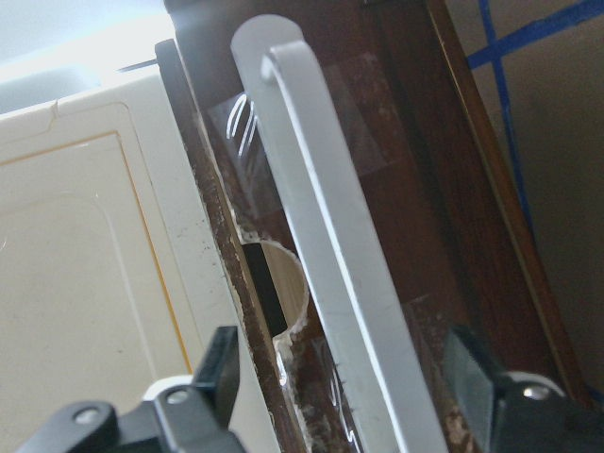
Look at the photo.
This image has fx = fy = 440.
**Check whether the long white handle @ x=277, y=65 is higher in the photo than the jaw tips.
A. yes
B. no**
A.

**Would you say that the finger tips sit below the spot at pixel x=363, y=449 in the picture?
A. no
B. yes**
A.

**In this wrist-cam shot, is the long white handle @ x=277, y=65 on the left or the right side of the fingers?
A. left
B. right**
A.

